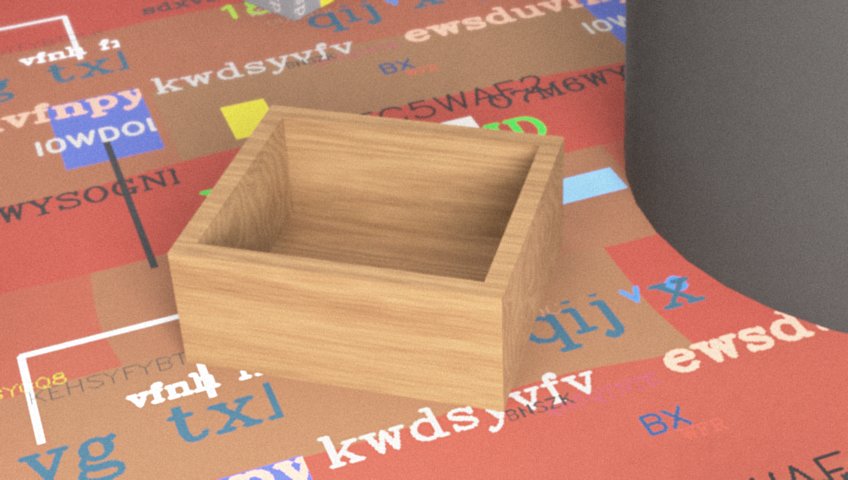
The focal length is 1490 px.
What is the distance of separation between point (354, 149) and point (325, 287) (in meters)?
0.076

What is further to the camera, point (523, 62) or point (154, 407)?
point (523, 62)

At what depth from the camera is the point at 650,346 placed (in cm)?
42.1

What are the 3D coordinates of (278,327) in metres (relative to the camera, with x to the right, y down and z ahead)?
(-0.040, 0.024, 0.406)

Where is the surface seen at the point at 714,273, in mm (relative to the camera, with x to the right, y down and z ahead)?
(87, 10, 444)

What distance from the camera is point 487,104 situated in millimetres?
535

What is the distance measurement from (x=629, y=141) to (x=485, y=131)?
2.29 inches

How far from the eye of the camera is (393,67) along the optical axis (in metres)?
0.560

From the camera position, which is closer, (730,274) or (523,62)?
(730,274)

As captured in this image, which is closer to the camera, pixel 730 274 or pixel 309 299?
pixel 309 299

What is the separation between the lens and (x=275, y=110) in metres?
0.461

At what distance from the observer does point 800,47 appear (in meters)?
0.380

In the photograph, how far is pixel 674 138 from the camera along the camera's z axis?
0.437 metres

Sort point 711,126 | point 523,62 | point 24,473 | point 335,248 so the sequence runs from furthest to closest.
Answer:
point 523,62 > point 335,248 > point 711,126 > point 24,473

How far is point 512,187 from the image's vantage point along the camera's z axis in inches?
17.70

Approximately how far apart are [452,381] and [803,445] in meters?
0.093

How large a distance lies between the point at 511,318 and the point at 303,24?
0.234m

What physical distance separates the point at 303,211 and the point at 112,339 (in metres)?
0.078

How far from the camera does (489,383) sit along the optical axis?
0.397m

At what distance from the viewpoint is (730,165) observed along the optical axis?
418 millimetres

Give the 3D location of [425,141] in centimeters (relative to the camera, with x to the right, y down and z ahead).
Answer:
(0.0, -3.0, 44.9)

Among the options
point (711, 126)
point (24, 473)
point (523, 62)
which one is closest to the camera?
point (24, 473)

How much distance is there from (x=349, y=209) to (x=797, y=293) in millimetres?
141
